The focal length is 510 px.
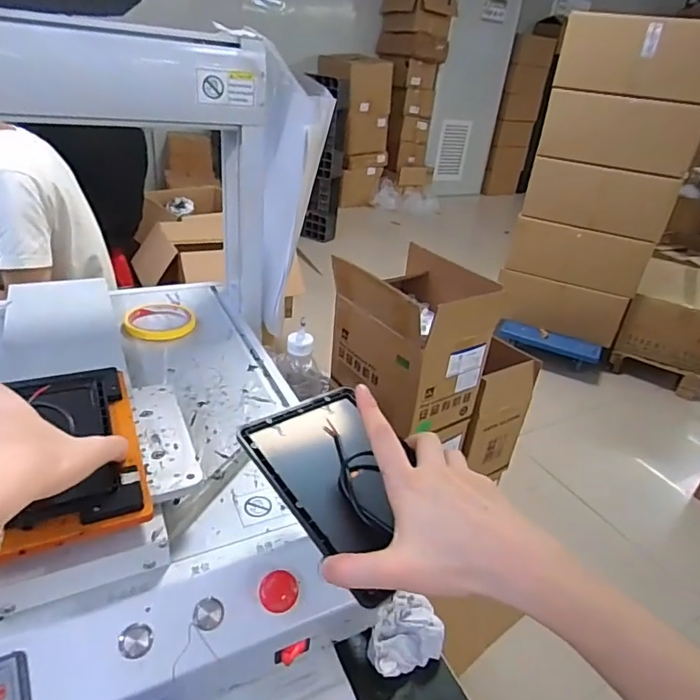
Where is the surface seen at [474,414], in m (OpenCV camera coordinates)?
(0.317, 0.163, 1.305)

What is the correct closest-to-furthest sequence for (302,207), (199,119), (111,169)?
(199,119), (302,207), (111,169)

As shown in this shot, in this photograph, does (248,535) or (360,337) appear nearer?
(248,535)

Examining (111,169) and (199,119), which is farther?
(111,169)

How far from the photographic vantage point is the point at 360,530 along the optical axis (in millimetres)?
359

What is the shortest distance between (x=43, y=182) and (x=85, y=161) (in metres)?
1.182

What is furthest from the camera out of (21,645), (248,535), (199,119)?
(199,119)

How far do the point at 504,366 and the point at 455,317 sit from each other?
1.539 ft

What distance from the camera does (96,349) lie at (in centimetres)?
61.0

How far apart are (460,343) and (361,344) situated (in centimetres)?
24.6

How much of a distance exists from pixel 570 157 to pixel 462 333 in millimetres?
1920

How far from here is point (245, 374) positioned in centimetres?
62.7

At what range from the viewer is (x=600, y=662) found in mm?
276

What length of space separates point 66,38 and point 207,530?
1.702 ft

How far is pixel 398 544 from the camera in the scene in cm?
30.5

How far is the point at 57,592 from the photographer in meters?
0.358

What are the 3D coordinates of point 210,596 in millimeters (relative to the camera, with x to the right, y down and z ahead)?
(-104, 185, 385)

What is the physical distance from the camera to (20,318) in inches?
25.15

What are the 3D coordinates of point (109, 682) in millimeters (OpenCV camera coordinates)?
(-160, 222, 342)

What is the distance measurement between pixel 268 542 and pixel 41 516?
0.164 m

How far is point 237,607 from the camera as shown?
1.278ft

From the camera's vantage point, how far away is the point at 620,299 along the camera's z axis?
2625mm

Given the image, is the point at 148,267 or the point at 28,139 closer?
the point at 28,139
